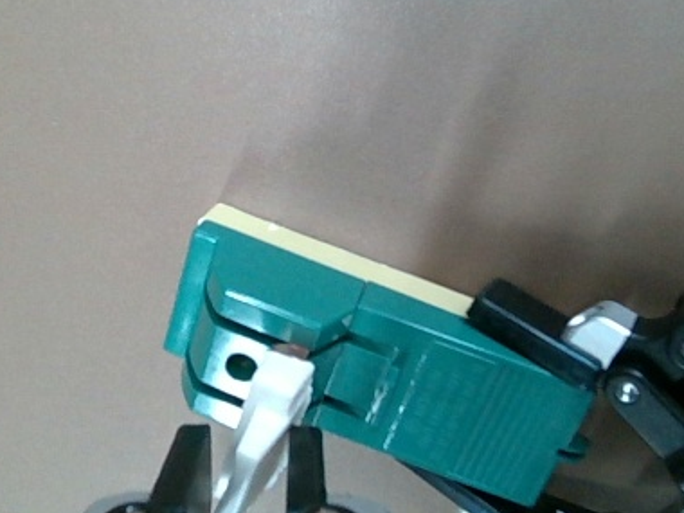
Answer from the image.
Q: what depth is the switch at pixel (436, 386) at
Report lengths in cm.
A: 19.4 centimetres
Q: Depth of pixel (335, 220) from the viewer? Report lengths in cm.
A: 21.5 centimetres
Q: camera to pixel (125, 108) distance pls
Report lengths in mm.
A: 214 millimetres
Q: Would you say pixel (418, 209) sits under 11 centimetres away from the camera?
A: no
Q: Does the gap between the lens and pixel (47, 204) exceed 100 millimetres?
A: yes
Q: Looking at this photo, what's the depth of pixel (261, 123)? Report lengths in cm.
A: 20.8 centimetres
